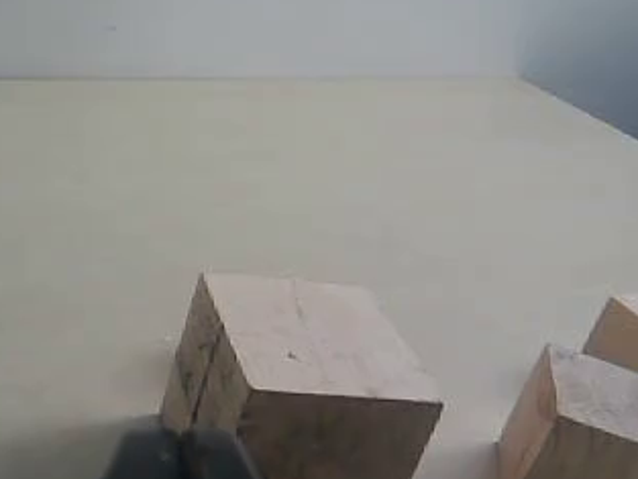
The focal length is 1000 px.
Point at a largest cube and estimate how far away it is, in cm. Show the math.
Position in the image: (292, 363)
Opposite edges: (178, 346), (419, 456)
Size in pixels = √((419 − 178)² + (456 − 346)²) = 265 px
Actual size ≈ 10.9 cm
Depth = focal length × actual size / size in pixels = 1000 × 10.9 / 265 = 41.1 cm
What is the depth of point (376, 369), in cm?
38.7
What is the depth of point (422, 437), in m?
0.377
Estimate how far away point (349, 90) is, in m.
0.936
